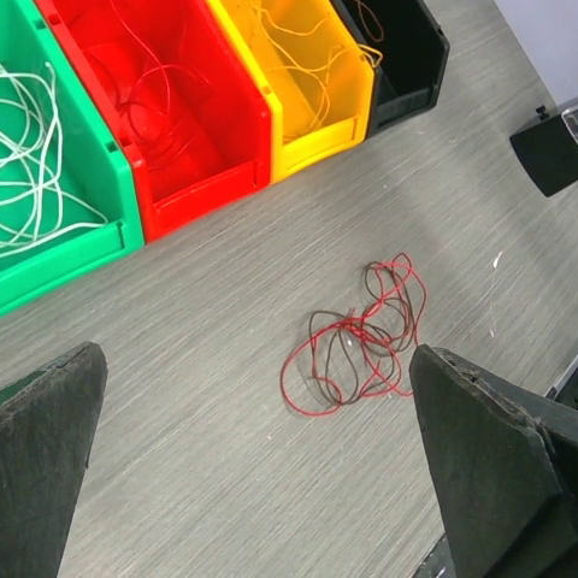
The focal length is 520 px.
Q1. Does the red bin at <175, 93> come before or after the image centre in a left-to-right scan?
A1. before

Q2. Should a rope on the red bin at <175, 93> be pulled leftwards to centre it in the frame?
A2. no

